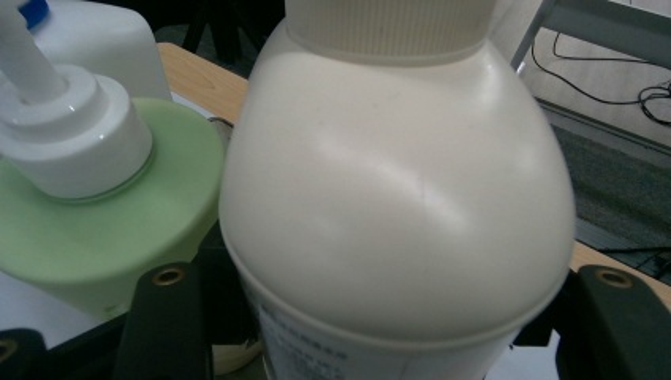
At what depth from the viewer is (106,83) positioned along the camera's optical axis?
3.98 inches

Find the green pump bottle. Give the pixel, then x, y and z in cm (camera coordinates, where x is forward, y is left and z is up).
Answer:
[102, 230], at (10.1, 6.8, -1.2)

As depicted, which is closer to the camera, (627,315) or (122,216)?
(627,315)

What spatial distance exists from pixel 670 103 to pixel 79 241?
6.779ft

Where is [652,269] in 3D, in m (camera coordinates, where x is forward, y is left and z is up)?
(1.012, -0.941, -0.238)

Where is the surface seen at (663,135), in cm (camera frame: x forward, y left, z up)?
(135.1, -129.9, 21.4)

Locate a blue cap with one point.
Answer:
(35,11)

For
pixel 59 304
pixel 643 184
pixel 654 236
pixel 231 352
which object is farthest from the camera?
pixel 643 184

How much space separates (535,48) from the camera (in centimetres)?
166.5

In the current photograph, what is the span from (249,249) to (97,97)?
6.9cm

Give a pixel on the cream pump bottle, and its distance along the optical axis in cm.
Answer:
[396,208], 5.4 cm

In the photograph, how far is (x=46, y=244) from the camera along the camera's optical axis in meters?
0.10

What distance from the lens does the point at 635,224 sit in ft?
3.63

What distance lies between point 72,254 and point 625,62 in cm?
221.2

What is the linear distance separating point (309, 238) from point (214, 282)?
3.2cm

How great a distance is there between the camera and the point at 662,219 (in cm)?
112.4

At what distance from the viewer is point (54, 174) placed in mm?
92

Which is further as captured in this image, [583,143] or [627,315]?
[583,143]

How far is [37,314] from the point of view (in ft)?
0.87

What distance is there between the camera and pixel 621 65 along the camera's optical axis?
5.300 feet
